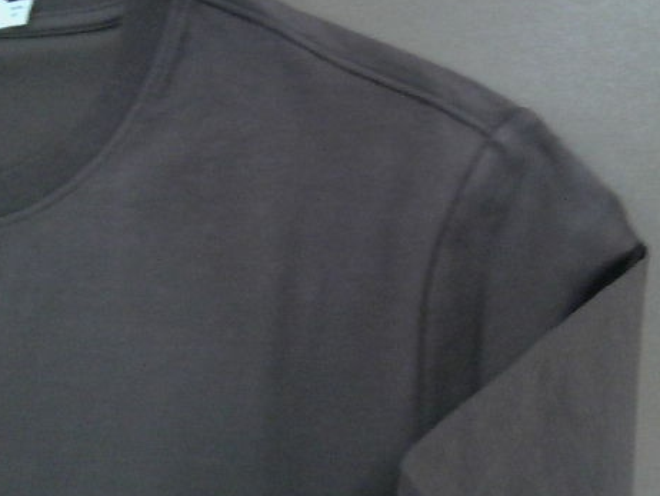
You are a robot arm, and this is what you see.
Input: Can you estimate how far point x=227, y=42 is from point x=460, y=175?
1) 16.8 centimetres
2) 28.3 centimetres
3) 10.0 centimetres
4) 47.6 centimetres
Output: 3) 10.0 centimetres
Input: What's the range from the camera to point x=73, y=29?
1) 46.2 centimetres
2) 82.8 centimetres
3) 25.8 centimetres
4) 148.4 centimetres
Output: 3) 25.8 centimetres
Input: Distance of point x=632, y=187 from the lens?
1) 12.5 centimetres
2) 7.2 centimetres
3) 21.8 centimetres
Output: 3) 21.8 centimetres
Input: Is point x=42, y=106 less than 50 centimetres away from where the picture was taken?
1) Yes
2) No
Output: 1) Yes
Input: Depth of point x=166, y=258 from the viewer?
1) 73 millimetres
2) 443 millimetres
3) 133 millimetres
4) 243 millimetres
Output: 4) 243 millimetres
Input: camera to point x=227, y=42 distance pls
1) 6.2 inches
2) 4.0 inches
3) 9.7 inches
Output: 3) 9.7 inches
